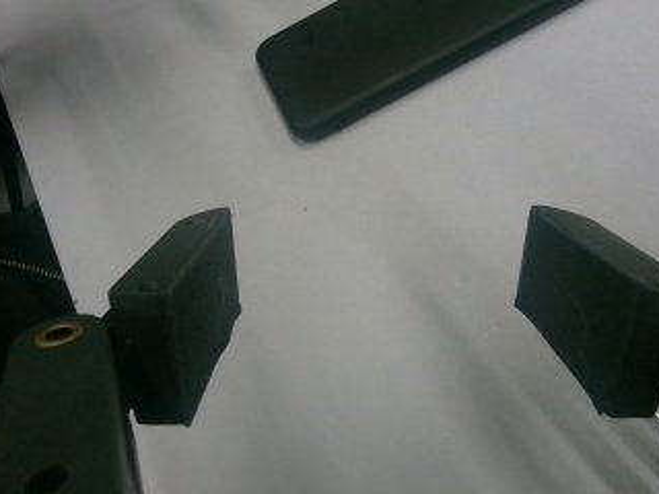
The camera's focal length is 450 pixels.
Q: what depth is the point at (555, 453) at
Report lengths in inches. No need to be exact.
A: I'd estimate 5 inches.
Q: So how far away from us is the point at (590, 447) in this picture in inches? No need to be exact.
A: About 5 inches from the camera.
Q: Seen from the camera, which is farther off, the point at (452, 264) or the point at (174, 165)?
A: Probably the point at (174, 165).
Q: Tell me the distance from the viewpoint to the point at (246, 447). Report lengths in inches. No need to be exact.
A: I'd estimate 6 inches.
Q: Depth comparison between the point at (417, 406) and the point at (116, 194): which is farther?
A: That would be the point at (116, 194).
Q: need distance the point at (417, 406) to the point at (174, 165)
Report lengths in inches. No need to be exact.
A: approx 7 inches
